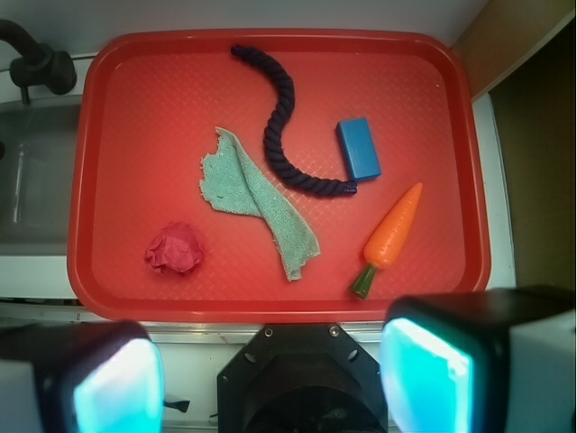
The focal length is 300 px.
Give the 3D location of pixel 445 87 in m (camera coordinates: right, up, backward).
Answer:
(0.184, 0.142, -0.306)

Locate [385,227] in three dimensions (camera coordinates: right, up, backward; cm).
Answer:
(10.4, -0.6, -27.5)

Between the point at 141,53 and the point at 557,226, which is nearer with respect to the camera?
the point at 557,226

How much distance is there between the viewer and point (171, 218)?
291 millimetres

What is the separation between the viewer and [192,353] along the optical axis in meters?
0.279

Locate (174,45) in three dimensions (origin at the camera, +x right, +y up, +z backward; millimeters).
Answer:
(-105, 186, -305)

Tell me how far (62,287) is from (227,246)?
0.572ft

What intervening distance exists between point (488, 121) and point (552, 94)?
7.2 centimetres

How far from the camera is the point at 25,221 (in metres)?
0.302

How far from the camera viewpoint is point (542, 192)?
26.2 cm

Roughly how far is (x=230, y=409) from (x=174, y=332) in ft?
0.278

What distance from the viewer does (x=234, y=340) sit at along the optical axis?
10.79 inches

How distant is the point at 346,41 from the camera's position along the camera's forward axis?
0.994 ft

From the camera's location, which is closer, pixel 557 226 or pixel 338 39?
pixel 557 226

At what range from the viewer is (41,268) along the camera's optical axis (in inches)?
11.42

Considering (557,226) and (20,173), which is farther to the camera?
(20,173)

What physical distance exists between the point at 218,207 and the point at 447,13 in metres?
0.303

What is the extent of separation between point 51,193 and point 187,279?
6.97 inches

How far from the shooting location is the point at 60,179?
11.93 inches

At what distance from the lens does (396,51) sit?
0.308 meters

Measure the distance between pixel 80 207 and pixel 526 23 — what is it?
433 millimetres
